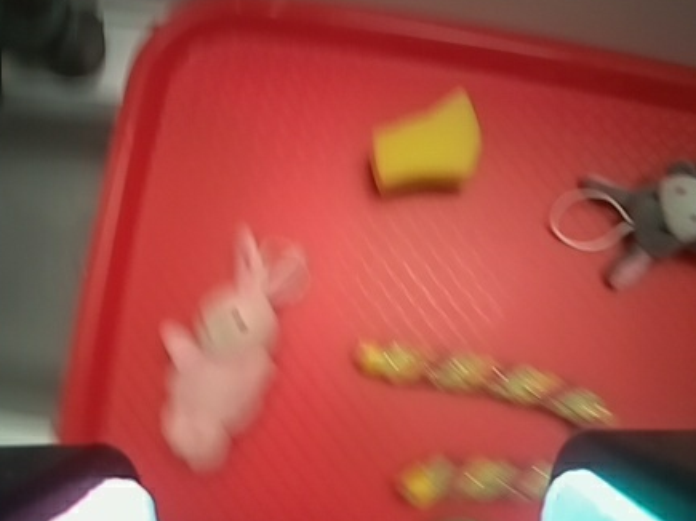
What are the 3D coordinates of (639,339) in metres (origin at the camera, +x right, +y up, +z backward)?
(0.155, -0.042, -0.278)

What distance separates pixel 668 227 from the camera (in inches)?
10.23

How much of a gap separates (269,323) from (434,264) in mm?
92

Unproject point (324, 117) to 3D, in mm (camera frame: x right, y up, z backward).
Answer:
(-13, 78, -292)

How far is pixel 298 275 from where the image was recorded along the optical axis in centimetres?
27.1

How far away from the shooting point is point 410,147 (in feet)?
0.865

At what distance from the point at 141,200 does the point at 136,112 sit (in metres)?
0.046

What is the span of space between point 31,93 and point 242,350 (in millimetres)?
198

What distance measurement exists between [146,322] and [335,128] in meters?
0.144

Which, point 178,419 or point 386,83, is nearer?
point 178,419

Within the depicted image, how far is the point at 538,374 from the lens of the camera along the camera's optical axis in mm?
261

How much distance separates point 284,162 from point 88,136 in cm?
11.1

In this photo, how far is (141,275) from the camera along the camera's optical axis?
273 millimetres

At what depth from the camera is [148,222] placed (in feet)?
0.914

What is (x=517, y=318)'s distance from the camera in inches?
10.88

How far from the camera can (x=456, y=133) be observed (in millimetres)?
265

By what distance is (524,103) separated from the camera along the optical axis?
0.298 metres

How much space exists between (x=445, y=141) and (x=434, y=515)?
0.186 metres

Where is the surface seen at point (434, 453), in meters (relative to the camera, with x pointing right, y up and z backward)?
(0.044, -0.097, -0.261)

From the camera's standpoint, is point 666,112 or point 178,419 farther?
point 666,112
